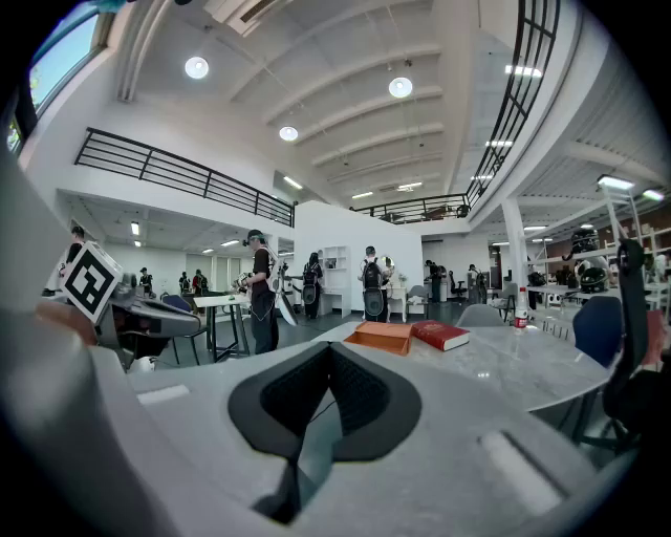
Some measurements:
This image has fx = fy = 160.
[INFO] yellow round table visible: no
[INFO] direct distance the box at 383,337–the spot at pixel 469,255: 20.3 feet
